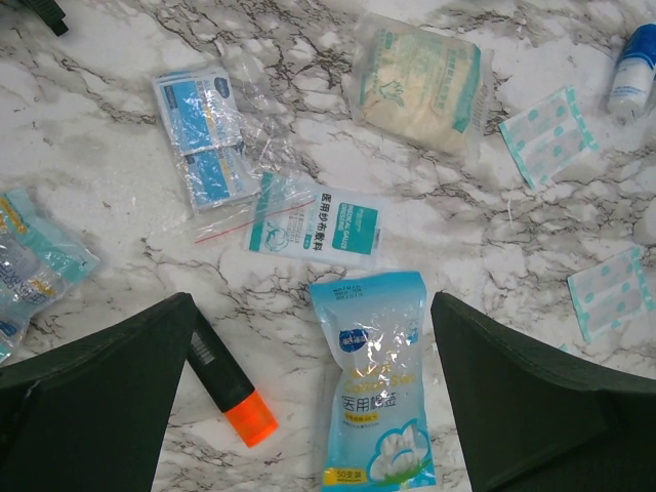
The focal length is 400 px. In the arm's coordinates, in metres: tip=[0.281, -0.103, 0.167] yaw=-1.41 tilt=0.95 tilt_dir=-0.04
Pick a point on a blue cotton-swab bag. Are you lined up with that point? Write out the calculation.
Blue cotton-swab bag: at (374, 379)
Going straight down, the gripper lands at: (267, 286)
Error right in the image ≈ 0.072 m
Error up in the image ≈ -0.066 m
Image right, in the arm's axes = (cos(yaw), sin(yaw)) = (cos(-1.41), sin(-1.41)) = (0.160, -0.987)
Image up, in the arm's axes = (-sin(yaw), cos(yaw)) = (0.987, 0.160)
Move = error right · image right + error up · image up = 0.072 · (0.160, -0.987) + (-0.066) · (0.987, 0.160) = (-0.054, -0.082) m
New position = tip + move = (0.281, -0.103) + (-0.054, -0.082) = (0.227, -0.185) m
Length of the move = √((-0.054)² + (-0.082)²) = 0.098 m
Lined up (within 0.02 m)? 0.098 ≥ 0.02, so no
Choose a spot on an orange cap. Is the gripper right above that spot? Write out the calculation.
Orange cap: at (250, 419)
Going straight down, the gripper lands at: (267, 286)
Error right in the image ≈ -0.014 m
Error up in the image ≈ -0.092 m
Image right, in the arm's axes = (cos(yaw), sin(yaw)) = (cos(-1.41), sin(-1.41)) = (0.160, -0.987)
Image up, in the arm's axes = (-sin(yaw), cos(yaw)) = (0.987, 0.160)
Move = error right · image right + error up · image up = -0.014 · (0.160, -0.987) + (-0.092) · (0.987, 0.160) = (-0.093, -0.001) m
New position = tip + move = (0.281, -0.103) + (-0.093, -0.001) = (0.188, -0.104) m
Length of the move = √((-0.093)² + (-0.001)²) = 0.093 m
Lined up (within 0.02 m)? 0.093 ≥ 0.02, so no
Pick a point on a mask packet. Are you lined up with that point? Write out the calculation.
Mask packet: at (318, 228)
Going straight down, the gripper lands at: (267, 286)
Error right in the image ≈ 0.037 m
Error up in the image ≈ 0.044 m
Image right, in the arm's axes = (cos(yaw), sin(yaw)) = (cos(-1.41), sin(-1.41)) = (0.160, -0.987)
Image up, in the arm's axes = (-sin(yaw), cos(yaw)) = (0.987, 0.160)
Move = error right · image right + error up · image up = 0.037 · (0.160, -0.987) + 0.044 · (0.987, 0.160) = (0.049, -0.029) m
New position = tip + move = (0.281, -0.103) + (0.049, -0.029) = (0.330, -0.132) m
Length of the move = √(0.049² + (-0.029)²) = 0.057 m
Lined up (within 0.02 m)? 0.057 ≥ 0.02, so no
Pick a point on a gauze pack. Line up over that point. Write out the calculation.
Gauze pack: at (420, 82)
Going straight down, the gripper lands at: (267, 286)
Error right in the image ≈ 0.114 m
Error up in the image ≈ 0.157 m
Image right, in the arm's axes = (cos(yaw), sin(yaw)) = (cos(-1.41), sin(-1.41)) = (0.160, -0.987)
Image up, in the arm's axes = (-sin(yaw), cos(yaw)) = (0.987, 0.160)
Move = error right · image right + error up · image up = 0.114 · (0.160, -0.987) + 0.157 · (0.987, 0.160) = (0.173, -0.087) m
New position = tip + move = (0.281, -0.103) + (0.173, -0.087) = (0.454, -0.190) m
Length of the move = √(0.173² + (-0.087)²) = 0.194 m
Lined up already (within 0.02 m)? 0.194 ≥ 0.02, so no
